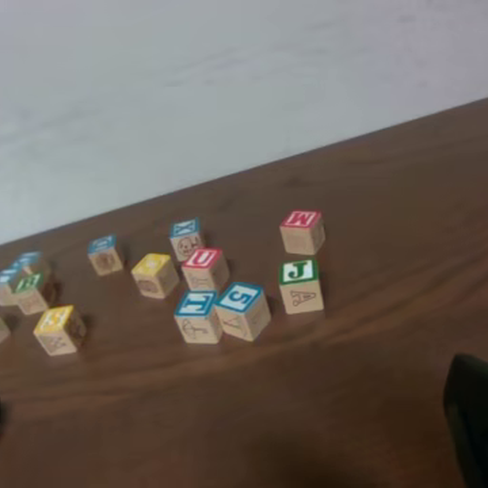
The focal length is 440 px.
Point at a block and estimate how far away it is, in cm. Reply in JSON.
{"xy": [302, 229], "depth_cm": 39.8}
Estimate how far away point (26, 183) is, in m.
0.607
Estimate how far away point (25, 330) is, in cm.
44.3
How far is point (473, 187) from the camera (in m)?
0.425
